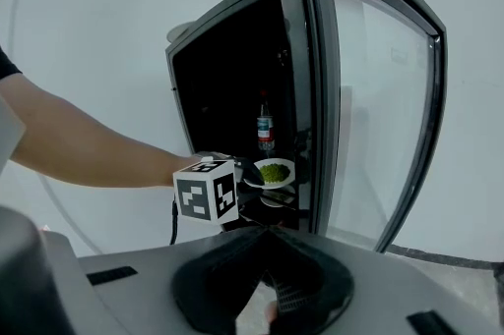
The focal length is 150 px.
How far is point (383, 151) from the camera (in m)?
0.37
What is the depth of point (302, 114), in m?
0.12
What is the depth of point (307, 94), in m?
0.11
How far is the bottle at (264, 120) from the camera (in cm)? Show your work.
Real size ≈ 21.6 cm
Endpoints: (263, 90), (266, 149)
Apparent size = sqrt((266 - 263)^2 + (149 - 90)^2) = 59 px
Depth = focal length * real size / apparent size = 150 * 21.6 / 59 = 54.9 cm
